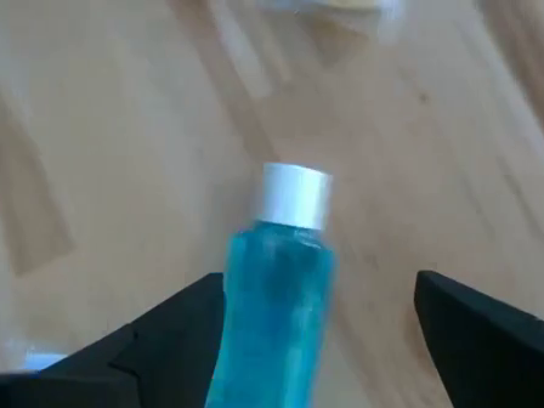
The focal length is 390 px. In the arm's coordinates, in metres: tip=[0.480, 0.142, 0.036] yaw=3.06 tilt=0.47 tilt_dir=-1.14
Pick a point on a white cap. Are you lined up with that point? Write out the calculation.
White cap: at (296, 186)
Going straight down, the gripper lands at: (342, 273)
Offset right in the image: about -0.013 m
Offset up in the image: about 0.031 m
Image right, in the arm's axes = (cos(yaw), sin(yaw)) = (cos(3.06), sin(3.06)) = (-0.997, 0.082)
Image up, in the arm's axes = (-sin(yaw), cos(yaw)) = (-0.082, -0.997)
Move = offset right * image right + offset up * image up = -0.013 * (-0.997, 0.082) + 0.031 * (-0.082, -0.997) = (0.010, -0.032) m
Target = tip + move = (0.480, 0.142) + (0.010, -0.032) = (0.490, 0.110) m
Length of the move = sqrt(0.010^2 + (-0.032)^2) = 0.034 m
Lined up (within 0.02 m)? 0.034 >= 0.02, so no
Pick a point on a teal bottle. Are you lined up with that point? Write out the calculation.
Teal bottle: at (279, 256)
Going straight down, the gripper lands at: (342, 273)
Offset right in the image: about -0.019 m
Offset up in the image: about 0.008 m
Image right, in the arm's axes = (cos(yaw), sin(yaw)) = (cos(3.06), sin(3.06)) = (-0.997, 0.082)
Image up, in the arm's axes = (-sin(yaw), cos(yaw)) = (-0.082, -0.997)
Move = offset right * image right + offset up * image up = -0.019 * (-0.997, 0.082) + 0.008 * (-0.082, -0.997) = (0.018, -0.010) m
Target = tip + move = (0.480, 0.142) + (0.018, -0.010) = (0.498, 0.132) m
Length of the move = sqrt(0.018^2 + (-0.010)^2) = 0.021 m
Lined up (within 0.02 m)? 0.021 >= 0.02, so no
